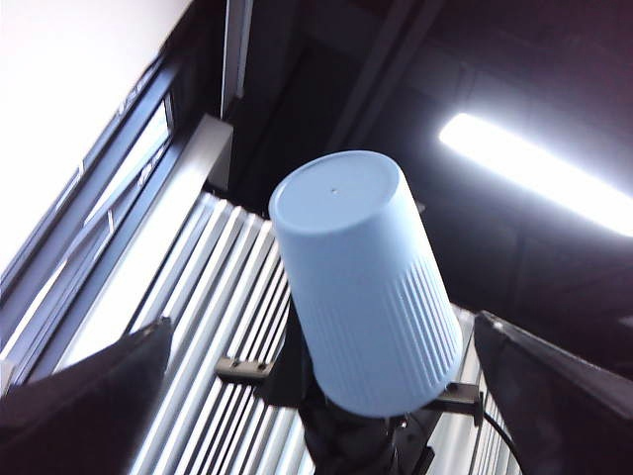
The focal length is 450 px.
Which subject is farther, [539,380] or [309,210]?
[309,210]

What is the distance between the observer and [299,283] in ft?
0.84

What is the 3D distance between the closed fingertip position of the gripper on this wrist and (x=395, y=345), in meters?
0.12

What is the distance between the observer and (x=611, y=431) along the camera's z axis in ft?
0.26

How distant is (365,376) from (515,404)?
0.15 metres

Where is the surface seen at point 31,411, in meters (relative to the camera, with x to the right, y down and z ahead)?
(-0.052, 0.031, 0.080)

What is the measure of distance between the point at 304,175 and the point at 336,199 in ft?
0.13

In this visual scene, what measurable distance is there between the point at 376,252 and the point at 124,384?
15.3cm

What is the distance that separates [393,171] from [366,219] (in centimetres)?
3.9

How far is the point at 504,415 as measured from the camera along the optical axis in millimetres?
115

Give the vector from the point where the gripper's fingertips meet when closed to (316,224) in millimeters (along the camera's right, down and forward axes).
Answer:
(-4, -34, 108)

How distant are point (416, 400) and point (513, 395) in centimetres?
15.2

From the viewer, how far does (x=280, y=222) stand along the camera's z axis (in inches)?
9.89

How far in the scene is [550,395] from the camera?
0.10 meters

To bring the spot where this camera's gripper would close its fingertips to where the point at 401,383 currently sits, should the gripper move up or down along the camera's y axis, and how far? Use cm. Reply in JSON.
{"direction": "down", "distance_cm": 5.4}

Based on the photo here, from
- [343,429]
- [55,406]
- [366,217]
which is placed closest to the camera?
[55,406]

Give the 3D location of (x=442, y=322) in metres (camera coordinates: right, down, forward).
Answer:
(0.068, 0.048, 0.259)

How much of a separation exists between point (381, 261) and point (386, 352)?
0.171ft

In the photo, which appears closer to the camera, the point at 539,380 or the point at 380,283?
the point at 539,380

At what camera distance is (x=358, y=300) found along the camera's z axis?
242 mm

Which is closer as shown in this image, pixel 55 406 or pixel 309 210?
pixel 55 406

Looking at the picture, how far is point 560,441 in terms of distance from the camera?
0.309 ft

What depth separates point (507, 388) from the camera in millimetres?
114

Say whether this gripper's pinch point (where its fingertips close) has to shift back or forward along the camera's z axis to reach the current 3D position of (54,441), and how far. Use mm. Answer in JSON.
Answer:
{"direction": "back", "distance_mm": 50}

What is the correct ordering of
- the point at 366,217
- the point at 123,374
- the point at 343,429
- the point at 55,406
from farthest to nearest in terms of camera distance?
1. the point at 343,429
2. the point at 366,217
3. the point at 123,374
4. the point at 55,406

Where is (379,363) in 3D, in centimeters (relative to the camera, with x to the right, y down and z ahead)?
(3.1, 7.0, 25.0)

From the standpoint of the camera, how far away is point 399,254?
24.0cm
